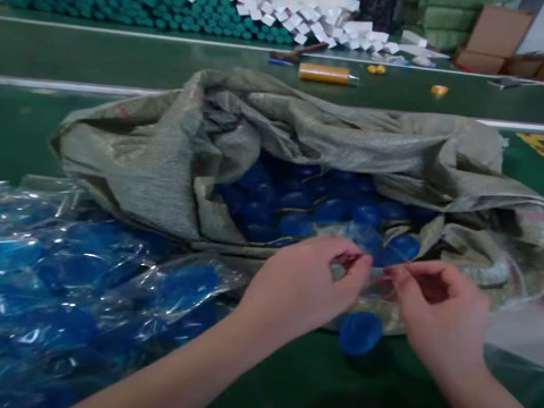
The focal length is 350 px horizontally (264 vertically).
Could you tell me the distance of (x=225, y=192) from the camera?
1.703ft

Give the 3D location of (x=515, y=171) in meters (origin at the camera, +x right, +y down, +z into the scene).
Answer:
(0.531, -0.097, 0.680)

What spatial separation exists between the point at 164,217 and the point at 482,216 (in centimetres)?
43.6

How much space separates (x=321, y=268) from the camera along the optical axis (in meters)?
0.260

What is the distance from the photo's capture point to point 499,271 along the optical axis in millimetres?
392

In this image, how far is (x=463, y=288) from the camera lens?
254mm

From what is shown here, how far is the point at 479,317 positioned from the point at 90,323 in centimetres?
34.0

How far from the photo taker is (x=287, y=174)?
59.1cm

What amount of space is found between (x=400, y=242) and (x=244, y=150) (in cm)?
28.5

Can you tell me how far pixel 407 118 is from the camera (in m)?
0.755

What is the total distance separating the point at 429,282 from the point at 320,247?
0.377 feet

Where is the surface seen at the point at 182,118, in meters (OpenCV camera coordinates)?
(-0.097, -0.130, 0.451)

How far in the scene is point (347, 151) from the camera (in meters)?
0.552

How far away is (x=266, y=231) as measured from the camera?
0.495 metres

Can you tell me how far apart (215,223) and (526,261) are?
42.0 centimetres

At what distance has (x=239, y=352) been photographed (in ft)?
0.764

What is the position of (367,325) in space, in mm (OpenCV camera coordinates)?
(100, 171, 354)
